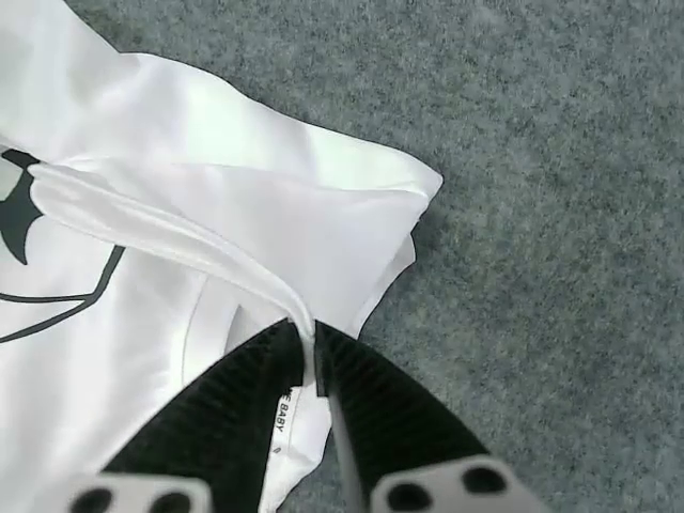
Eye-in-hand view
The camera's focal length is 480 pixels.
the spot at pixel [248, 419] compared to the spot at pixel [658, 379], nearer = spot at pixel [248, 419]
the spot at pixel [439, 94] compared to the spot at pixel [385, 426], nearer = spot at pixel [385, 426]
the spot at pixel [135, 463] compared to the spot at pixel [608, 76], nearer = spot at pixel [135, 463]
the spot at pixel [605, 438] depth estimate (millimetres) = 255
